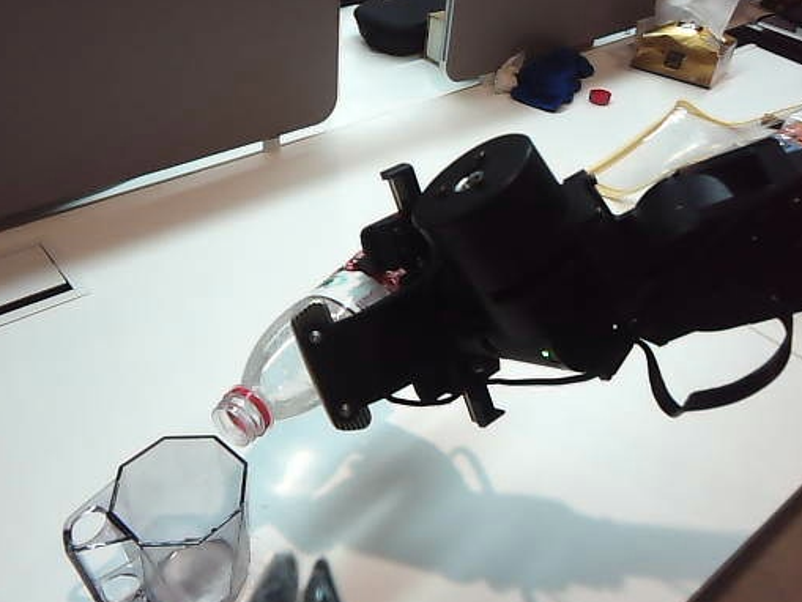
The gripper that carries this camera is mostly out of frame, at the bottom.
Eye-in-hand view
Question: How should I move, left or right, to get my gripper in line with the bottle seen at (x=278, y=371)?
Answer: left

Question: If the gripper moves 0.47m in the direction it points, is it still short of the bottle seen at (x=278, y=371), or not?
Answer: No

